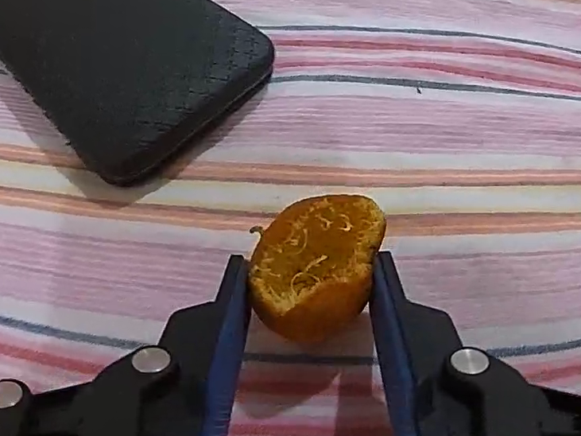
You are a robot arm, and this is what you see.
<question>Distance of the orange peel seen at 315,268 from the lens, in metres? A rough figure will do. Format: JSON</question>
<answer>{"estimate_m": 0.11}</answer>
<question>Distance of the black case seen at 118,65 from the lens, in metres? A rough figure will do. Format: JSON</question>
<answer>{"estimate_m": 0.17}</answer>
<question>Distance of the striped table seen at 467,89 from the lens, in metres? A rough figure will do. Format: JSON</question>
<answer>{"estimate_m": 0.18}</answer>
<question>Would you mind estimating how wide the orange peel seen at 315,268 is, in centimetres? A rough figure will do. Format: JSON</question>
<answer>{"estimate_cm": 3}</answer>
